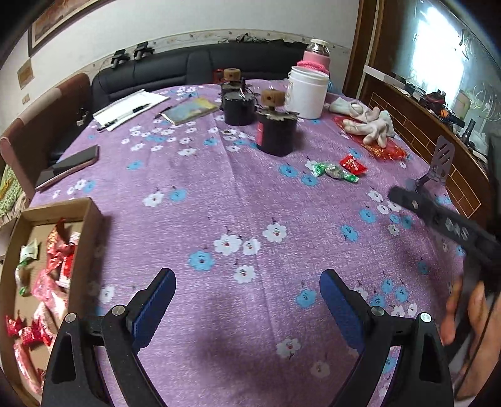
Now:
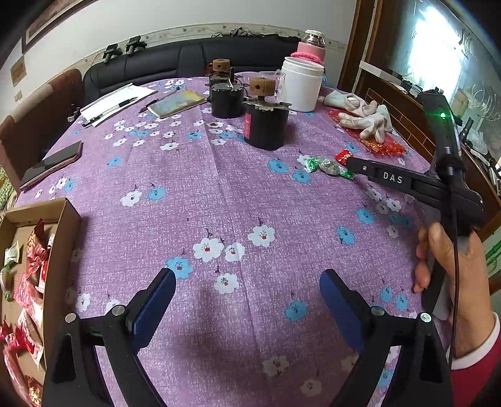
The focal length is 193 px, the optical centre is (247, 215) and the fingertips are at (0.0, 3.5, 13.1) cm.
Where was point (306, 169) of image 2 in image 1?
[314, 174]
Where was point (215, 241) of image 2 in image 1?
[234, 237]
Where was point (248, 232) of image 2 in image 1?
[263, 230]
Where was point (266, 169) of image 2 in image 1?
[277, 173]
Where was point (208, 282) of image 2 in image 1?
[228, 273]
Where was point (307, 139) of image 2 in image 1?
[314, 145]
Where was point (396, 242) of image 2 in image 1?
[396, 239]
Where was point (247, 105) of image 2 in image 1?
[259, 115]
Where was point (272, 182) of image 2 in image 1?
[283, 186]
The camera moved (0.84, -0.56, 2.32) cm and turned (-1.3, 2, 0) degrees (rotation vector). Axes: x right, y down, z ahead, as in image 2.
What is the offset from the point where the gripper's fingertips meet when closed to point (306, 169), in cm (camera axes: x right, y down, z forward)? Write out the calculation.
Same point in image 1: (314, 174)
Lens distortion: small
Without the rotation = (314, 174) rotated by (1.3, -2, 0) degrees = (307, 170)
Shift in x = 307 - 306 = 1 px, too small to triangulate
Estimated depth ≈ 23.5 cm
Right of the camera ≈ 7.6 cm
Down from the camera ≈ -5.9 cm
From the fingertips = (right, down, depth) - fingertips = (7.6, -5.9, 23.5) - (0.0, 3.5, 13.1) = (7.6, -9.4, 10.4) cm
Would the fingertips close on that exact spot? no
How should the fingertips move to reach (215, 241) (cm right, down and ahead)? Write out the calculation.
Same point in image 1: (234, 237)
Lens distortion: small
Without the rotation = (234, 237) rotated by (1.3, -2, 0) degrees = (227, 233)
Shift in x = 227 - 215 = 12 px
Pixels from centre = 227 - 247 = -20 px
Depth = (focal length × move right - pixels from centre × move ahead) / shift = (193 × 0.84 - (-20) × 2.32) / 12 = (162.12 - (-46.4)) / 12 = 208.52 / 12 = 17.4 cm
Right of the camera = (x - centre x) × depth / focal length = (215 - 247) × 17.4 / 193 = -2.9 cm
Down from the camera = (y - centre y) × depth / focal length = (241 - 215) × 17.4 / 193 = 2.3 cm
From the fingertips = (right, down, depth) - fingertips = (-2.9, 2.3, 17.4) - (0.0, 3.5, 13.1) = (-2.9, -1.2, 4.3) cm
Would the fingertips close on that exact spot? no
